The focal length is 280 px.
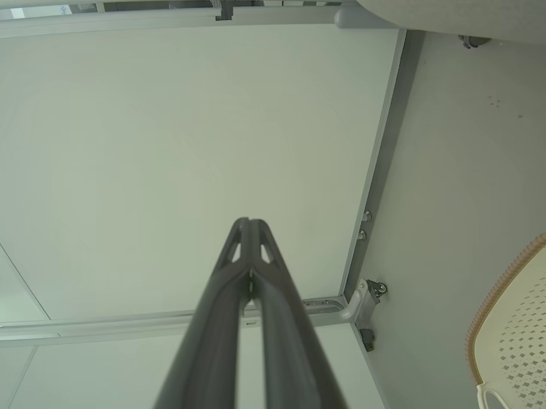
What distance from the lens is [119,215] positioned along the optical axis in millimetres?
803

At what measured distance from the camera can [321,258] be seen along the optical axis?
1.044 meters

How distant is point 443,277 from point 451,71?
47.2 centimetres

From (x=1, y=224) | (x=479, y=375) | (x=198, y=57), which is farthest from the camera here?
(x=1, y=224)

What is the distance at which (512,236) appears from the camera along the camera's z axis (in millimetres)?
539

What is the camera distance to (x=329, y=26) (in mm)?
645

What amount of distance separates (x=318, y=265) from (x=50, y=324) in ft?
3.458

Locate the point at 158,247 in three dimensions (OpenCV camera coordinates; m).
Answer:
(-0.378, 0.145, 0.893)

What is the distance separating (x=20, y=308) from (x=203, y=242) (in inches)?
29.73

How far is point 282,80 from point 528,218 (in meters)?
0.554

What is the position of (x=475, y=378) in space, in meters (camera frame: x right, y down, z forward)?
(0.299, 0.259, 0.437)

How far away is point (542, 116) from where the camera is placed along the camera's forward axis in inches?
18.51

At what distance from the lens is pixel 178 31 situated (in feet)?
1.951

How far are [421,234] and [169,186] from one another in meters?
0.700

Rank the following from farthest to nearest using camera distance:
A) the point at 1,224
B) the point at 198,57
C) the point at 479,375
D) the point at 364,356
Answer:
the point at 364,356 → the point at 1,224 → the point at 198,57 → the point at 479,375

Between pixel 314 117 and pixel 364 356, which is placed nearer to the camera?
pixel 314 117

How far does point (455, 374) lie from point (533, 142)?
1.790 ft

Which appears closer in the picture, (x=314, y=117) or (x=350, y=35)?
(x=350, y=35)

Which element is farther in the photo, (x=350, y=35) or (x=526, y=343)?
(x=350, y=35)

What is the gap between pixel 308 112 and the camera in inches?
29.27

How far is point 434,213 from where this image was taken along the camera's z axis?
0.730m

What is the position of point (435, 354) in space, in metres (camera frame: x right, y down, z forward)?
(0.417, 0.388, 0.759)

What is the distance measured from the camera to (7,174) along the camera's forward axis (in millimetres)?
672
